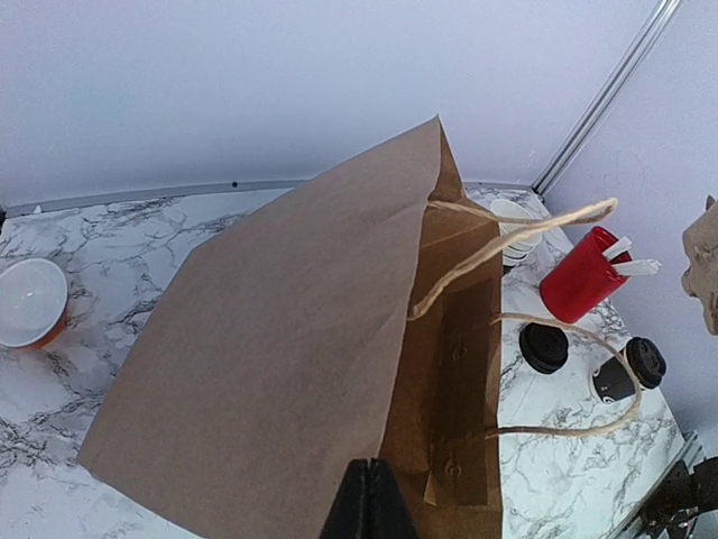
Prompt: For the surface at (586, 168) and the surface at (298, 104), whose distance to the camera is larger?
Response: the surface at (586, 168)

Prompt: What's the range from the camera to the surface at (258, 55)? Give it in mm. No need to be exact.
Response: 437 mm

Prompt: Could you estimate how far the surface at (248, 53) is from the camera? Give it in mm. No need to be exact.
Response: 429 mm

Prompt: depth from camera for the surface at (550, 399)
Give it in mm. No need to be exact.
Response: 514 mm

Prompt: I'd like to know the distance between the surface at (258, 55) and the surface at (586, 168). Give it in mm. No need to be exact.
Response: 776 mm

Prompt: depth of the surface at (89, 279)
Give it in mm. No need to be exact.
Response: 407 mm

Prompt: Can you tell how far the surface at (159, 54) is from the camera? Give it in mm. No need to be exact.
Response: 378 mm

